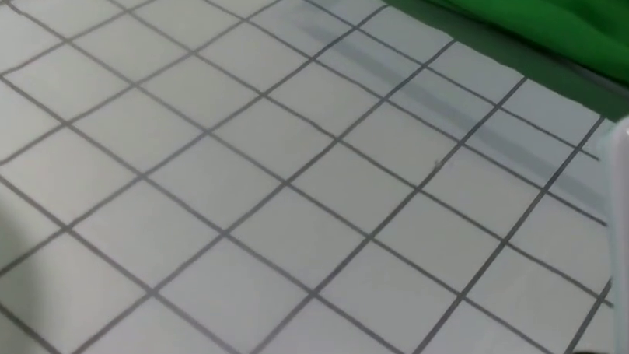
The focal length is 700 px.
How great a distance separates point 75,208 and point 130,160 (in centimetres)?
3.2

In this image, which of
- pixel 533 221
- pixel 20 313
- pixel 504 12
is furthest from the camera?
pixel 504 12

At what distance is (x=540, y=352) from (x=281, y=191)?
0.129 metres

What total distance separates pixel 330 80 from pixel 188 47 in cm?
7.3

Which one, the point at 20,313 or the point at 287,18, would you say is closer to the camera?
the point at 20,313

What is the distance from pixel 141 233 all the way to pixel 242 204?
4.2 cm

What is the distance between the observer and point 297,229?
0.299m

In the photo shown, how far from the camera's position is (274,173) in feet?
1.045

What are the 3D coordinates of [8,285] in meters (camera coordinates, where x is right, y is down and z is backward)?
(-0.110, 0.040, -0.266)

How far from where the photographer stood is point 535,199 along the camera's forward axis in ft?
1.090

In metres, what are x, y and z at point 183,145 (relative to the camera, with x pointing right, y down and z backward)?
(-0.058, -0.014, -0.322)

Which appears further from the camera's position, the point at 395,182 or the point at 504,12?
the point at 504,12

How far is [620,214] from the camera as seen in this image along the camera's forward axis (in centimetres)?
12.3

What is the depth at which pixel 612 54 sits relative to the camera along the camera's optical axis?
15.26 inches

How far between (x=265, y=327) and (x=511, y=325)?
0.328 ft

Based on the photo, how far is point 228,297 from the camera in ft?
0.896

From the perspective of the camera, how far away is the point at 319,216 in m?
0.305

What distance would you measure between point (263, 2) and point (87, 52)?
10.1 centimetres

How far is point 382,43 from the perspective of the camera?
39.7 cm

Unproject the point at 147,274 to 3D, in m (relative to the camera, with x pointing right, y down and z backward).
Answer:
(-0.064, 0.037, -0.276)

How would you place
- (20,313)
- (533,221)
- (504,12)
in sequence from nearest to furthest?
(20,313)
(533,221)
(504,12)

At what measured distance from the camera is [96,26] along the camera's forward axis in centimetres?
36.5
